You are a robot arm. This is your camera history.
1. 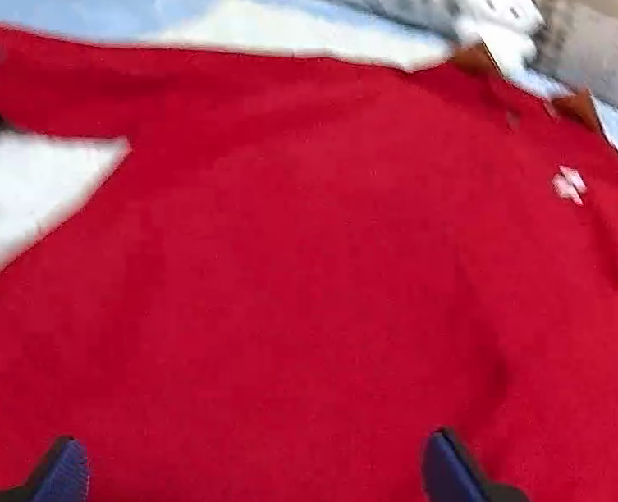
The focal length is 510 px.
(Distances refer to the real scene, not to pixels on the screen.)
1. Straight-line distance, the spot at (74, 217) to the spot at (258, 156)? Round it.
6 in
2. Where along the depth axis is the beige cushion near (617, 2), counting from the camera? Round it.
24 in
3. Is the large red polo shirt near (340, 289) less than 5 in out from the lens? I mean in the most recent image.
nope
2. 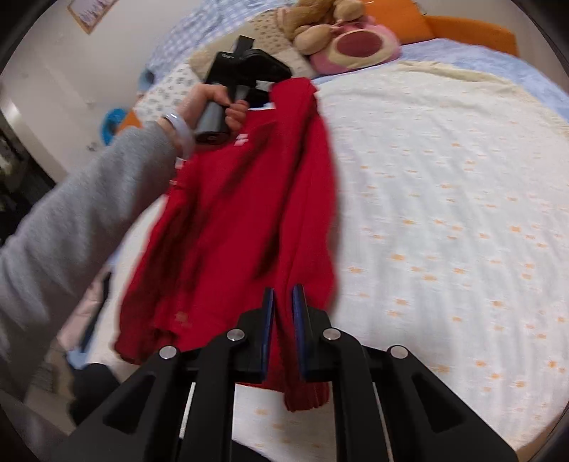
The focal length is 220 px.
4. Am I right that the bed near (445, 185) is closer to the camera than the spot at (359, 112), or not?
yep
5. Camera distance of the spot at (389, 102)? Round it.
11 in
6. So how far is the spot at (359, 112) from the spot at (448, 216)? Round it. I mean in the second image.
10 in
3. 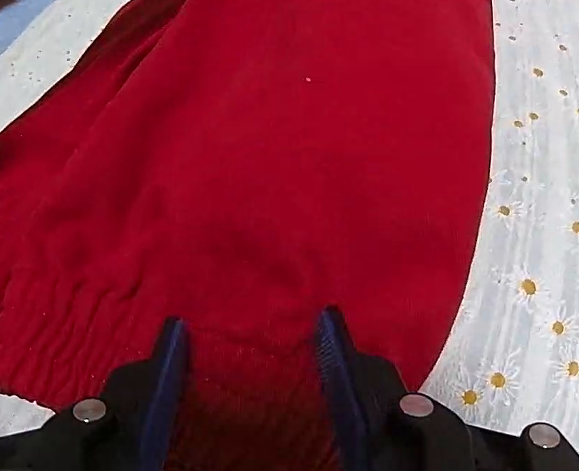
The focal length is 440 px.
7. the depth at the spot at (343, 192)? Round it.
6 in
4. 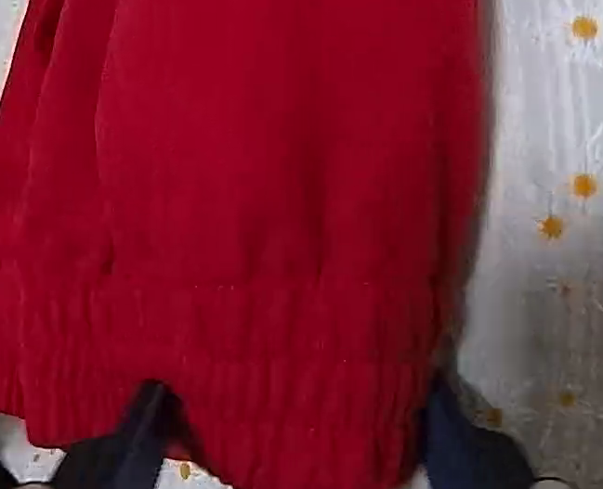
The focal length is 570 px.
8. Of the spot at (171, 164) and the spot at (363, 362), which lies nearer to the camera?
the spot at (363, 362)
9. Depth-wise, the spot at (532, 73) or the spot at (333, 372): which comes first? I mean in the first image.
the spot at (333, 372)
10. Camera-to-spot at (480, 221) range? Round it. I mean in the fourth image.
5 in
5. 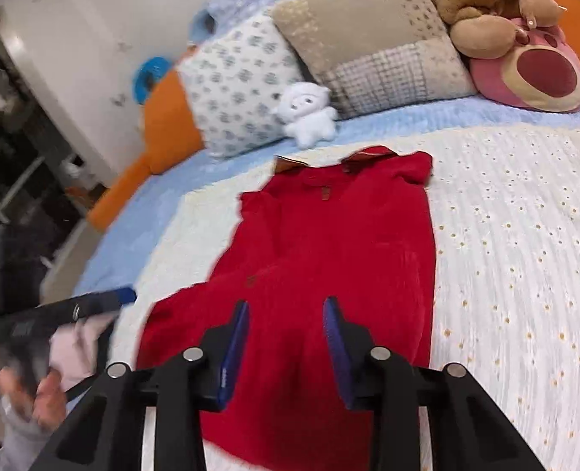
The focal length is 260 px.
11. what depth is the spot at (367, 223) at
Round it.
11 in
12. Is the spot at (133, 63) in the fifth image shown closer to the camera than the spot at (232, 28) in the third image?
nope
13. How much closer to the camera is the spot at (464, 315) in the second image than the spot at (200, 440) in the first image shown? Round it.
5 in
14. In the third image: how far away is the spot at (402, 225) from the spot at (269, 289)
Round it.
2 in
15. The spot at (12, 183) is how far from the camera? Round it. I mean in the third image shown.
8 in
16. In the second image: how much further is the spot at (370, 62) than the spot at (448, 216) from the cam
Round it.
15 in
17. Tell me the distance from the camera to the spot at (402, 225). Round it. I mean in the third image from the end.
6 in
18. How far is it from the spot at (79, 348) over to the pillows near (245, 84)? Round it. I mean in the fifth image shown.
30 in
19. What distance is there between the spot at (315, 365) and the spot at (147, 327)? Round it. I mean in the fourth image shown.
2 in
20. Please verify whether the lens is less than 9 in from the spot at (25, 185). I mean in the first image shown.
nope
